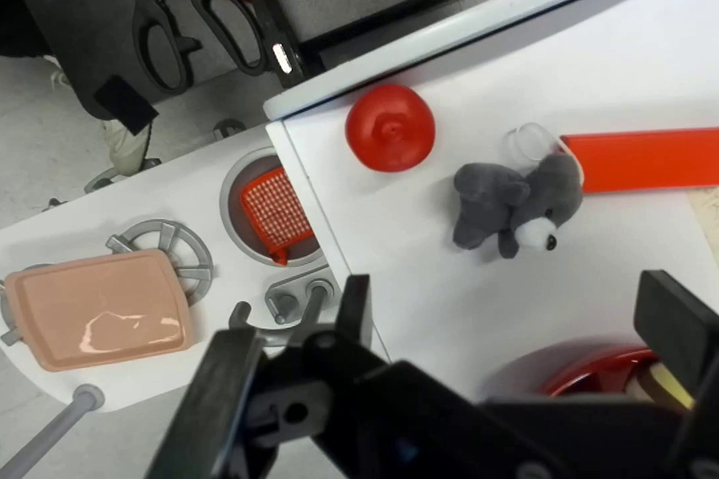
Looking through the camera, the red pepper is about 21.0 cm away.
Side to side, the width of the red pepper is about 3.8 cm.
Seen from the camera, the orange-red block lies at a depth of 24.8 cm.
The distance from the camera to the grey plush bear is 23.6 cm.
